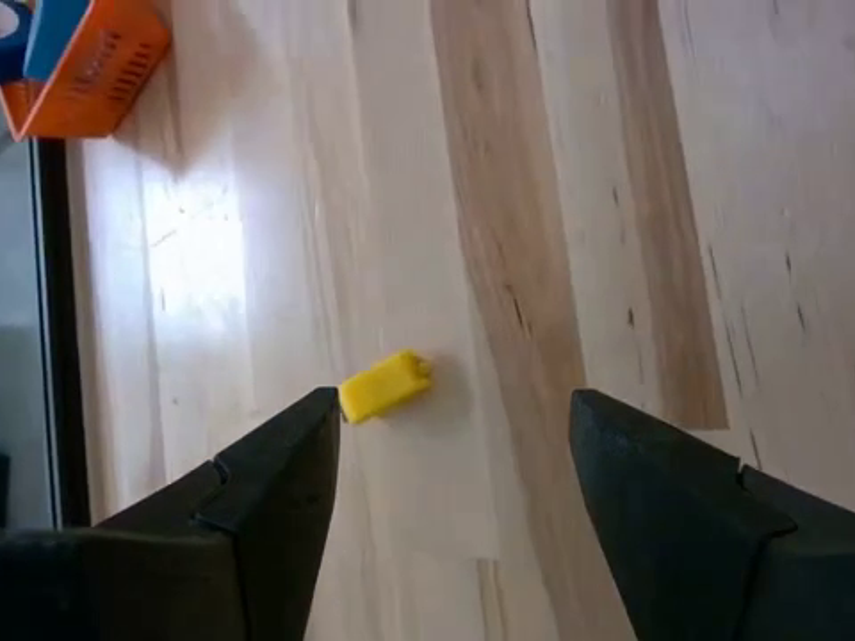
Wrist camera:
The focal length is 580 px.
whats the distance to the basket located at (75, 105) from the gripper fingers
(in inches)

14.1 inches

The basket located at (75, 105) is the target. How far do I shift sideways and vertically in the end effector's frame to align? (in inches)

8.4 inches left, then 2.5 inches up

